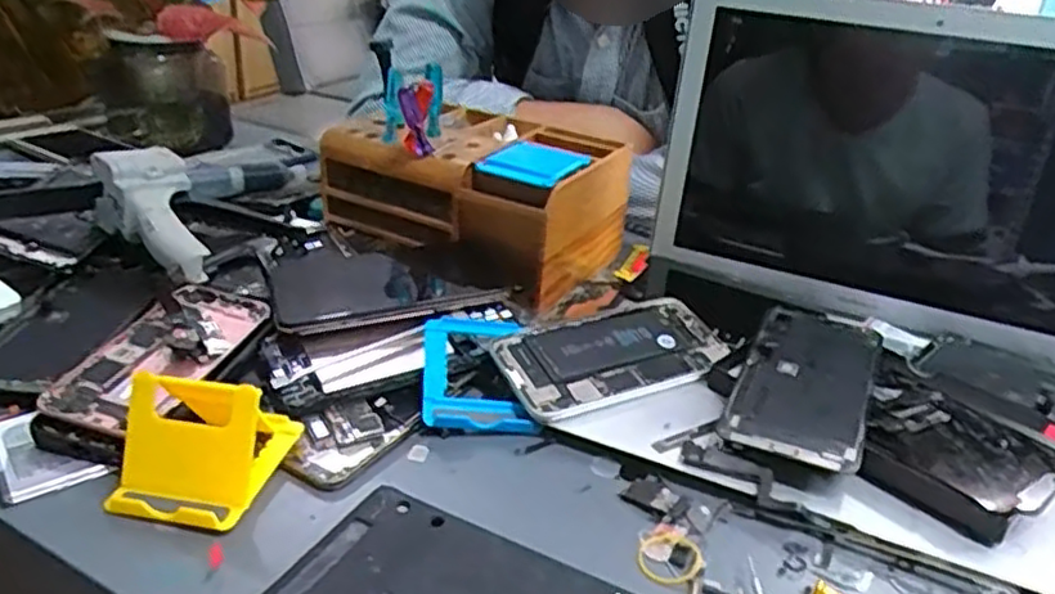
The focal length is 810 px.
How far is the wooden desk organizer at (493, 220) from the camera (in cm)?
64.3
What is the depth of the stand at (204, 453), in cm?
41.4
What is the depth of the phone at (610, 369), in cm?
51.8
